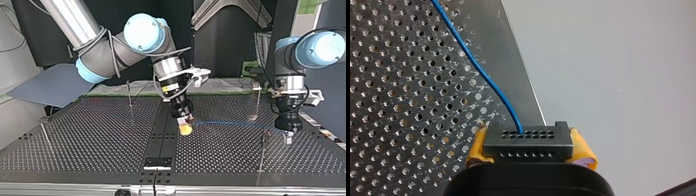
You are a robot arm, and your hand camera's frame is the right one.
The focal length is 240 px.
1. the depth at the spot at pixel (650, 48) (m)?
0.371 m.
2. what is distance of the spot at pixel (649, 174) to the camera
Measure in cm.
39.9 cm.
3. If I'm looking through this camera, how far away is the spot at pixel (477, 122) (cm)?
32.6 cm.
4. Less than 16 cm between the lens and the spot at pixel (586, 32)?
No.
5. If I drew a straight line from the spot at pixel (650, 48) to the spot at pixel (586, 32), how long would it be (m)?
0.104 m.
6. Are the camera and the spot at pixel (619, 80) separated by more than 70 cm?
No.
